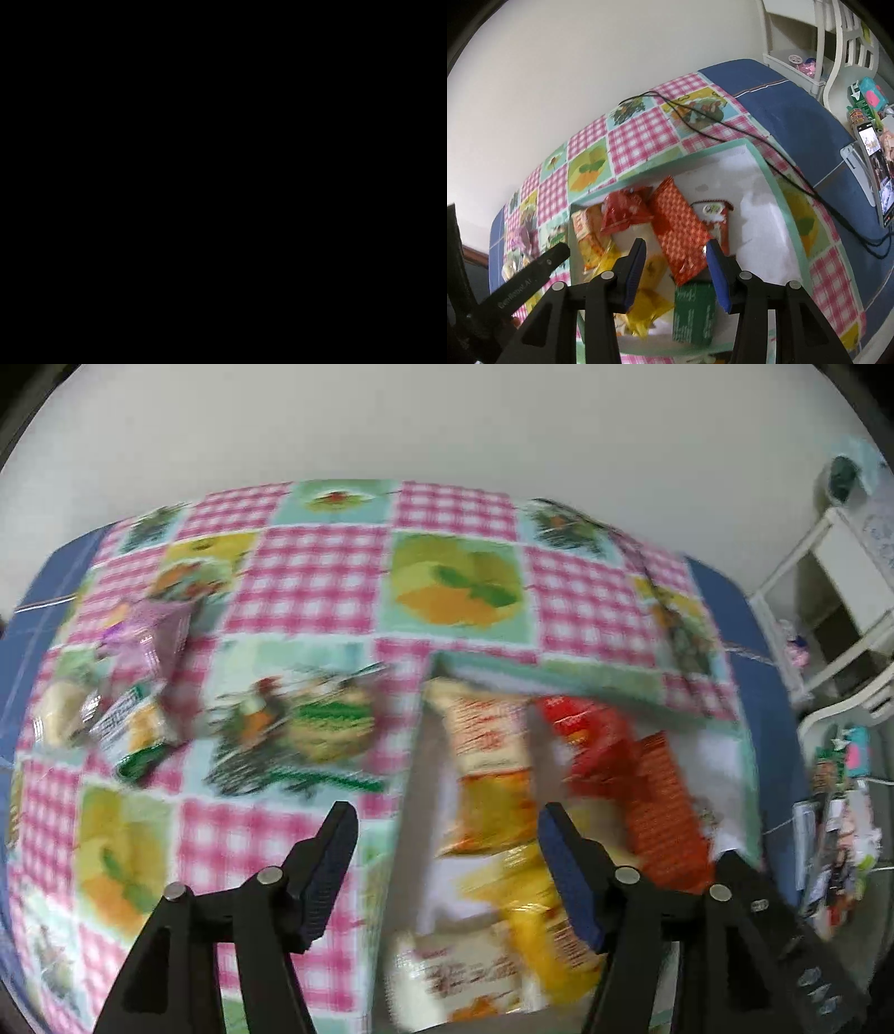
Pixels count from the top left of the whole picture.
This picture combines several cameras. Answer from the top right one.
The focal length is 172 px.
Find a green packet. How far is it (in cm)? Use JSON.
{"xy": [693, 313], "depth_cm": 14.3}
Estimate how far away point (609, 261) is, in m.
0.187
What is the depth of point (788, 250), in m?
0.156
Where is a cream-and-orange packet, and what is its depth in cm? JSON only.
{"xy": [586, 232], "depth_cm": 20.3}
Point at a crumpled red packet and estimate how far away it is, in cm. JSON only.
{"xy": [622, 212], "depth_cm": 18.9}
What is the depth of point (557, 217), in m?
0.293
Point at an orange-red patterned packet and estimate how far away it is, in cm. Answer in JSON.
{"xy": [681, 235], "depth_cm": 17.7}
